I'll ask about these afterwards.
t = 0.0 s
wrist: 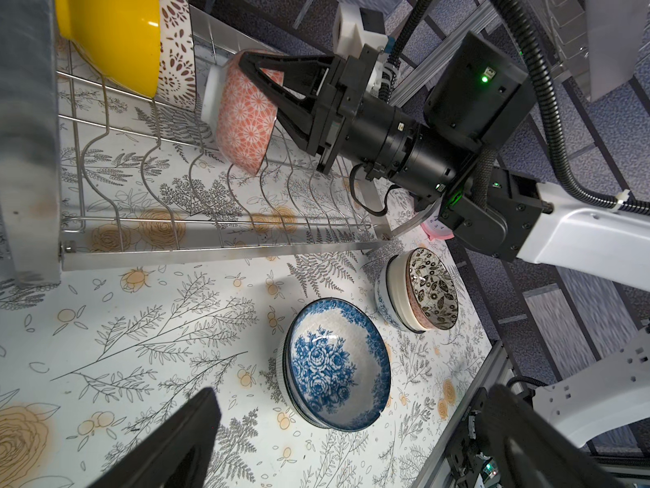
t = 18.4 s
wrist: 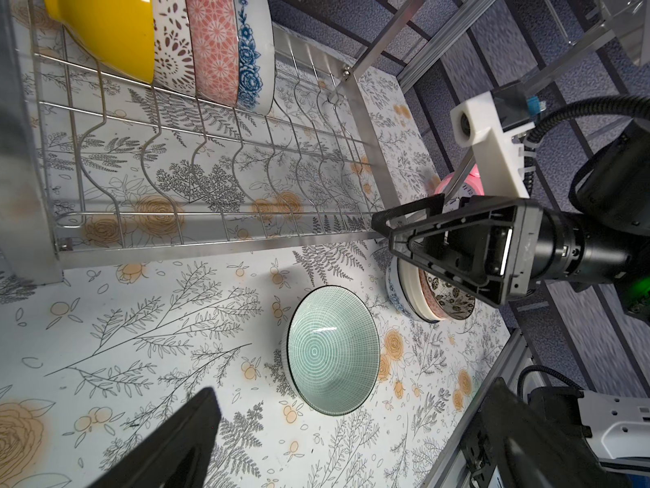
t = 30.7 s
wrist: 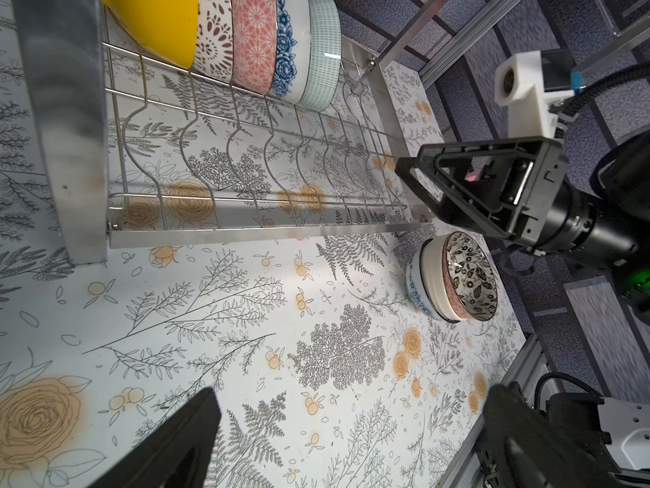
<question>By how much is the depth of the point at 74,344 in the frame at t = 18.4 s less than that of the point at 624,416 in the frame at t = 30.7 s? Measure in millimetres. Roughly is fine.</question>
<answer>108 millimeters.</answer>
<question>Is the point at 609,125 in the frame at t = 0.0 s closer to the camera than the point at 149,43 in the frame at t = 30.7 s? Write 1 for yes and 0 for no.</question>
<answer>0</answer>
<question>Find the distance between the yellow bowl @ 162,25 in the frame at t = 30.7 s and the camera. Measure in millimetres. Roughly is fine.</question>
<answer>About 217 millimeters.</answer>
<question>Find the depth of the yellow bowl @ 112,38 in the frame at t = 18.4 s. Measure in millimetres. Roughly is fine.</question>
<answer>About 220 millimeters.</answer>
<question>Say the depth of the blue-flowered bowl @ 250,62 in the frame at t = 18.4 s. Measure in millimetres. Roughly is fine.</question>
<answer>About 267 millimeters.</answer>
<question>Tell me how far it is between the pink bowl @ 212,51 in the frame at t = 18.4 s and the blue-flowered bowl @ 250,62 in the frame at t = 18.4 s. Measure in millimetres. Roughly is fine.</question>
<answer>About 34 millimeters.</answer>
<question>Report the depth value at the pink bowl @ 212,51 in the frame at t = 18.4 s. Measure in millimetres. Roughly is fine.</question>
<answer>About 246 millimeters.</answer>
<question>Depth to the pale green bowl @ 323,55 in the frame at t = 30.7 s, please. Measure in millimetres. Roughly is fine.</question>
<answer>About 280 millimeters.</answer>
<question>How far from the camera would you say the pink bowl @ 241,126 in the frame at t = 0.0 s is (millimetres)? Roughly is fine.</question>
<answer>About 244 millimeters.</answer>
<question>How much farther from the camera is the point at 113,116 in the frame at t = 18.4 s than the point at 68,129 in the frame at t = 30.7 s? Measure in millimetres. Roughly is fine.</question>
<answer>169 millimeters.</answer>
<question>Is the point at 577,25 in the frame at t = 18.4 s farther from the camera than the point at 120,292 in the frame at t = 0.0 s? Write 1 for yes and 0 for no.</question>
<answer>1</answer>
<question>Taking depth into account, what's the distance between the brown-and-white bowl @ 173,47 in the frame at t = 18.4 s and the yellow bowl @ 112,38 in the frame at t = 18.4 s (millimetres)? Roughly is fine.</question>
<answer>About 39 millimeters.</answer>
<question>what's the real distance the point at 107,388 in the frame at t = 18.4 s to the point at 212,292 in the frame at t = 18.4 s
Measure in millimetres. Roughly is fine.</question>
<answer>About 97 millimeters.</answer>
